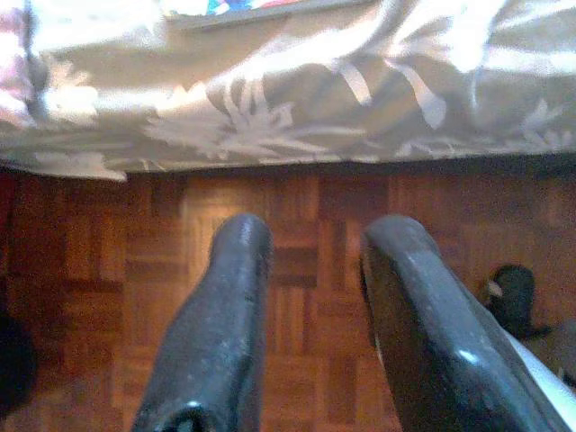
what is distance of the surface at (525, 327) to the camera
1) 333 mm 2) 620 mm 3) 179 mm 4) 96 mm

2) 620 mm

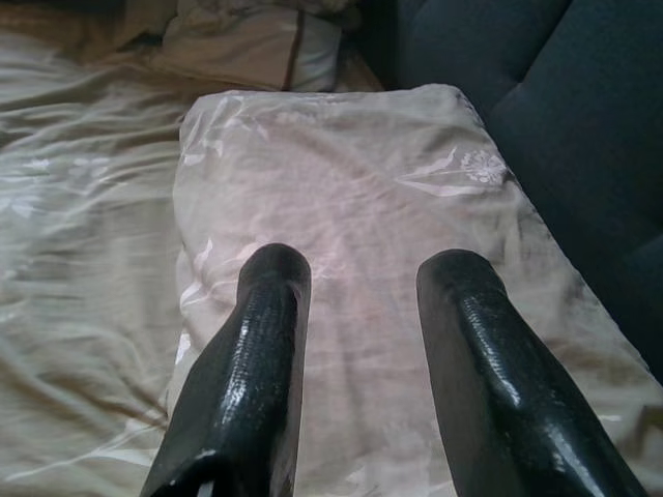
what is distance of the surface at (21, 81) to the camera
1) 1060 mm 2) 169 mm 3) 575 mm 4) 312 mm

3) 575 mm

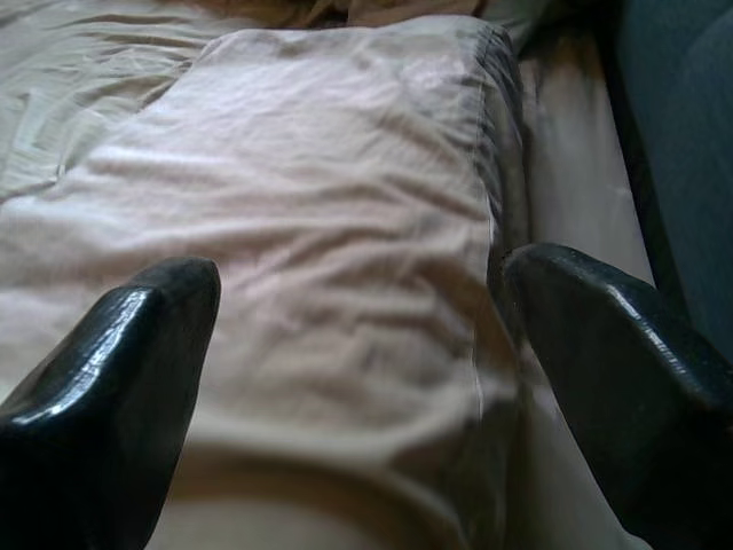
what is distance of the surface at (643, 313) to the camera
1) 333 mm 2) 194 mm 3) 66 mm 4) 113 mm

3) 66 mm

